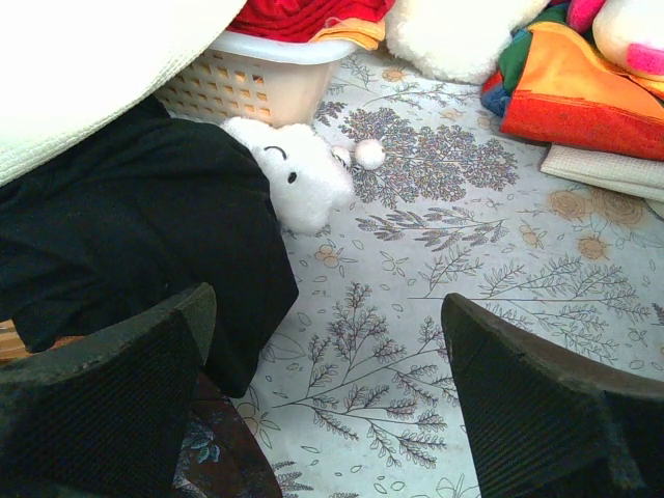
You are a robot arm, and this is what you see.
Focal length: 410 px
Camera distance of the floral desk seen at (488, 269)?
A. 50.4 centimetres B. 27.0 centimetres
B
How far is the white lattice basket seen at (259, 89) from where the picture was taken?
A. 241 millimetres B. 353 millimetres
A
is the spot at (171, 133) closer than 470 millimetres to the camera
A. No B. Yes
B
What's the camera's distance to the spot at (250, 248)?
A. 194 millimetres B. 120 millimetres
A
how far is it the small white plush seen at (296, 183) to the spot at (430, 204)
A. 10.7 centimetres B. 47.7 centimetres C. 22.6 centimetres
A
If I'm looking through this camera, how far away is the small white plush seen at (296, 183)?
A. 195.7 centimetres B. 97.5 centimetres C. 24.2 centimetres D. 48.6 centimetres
C
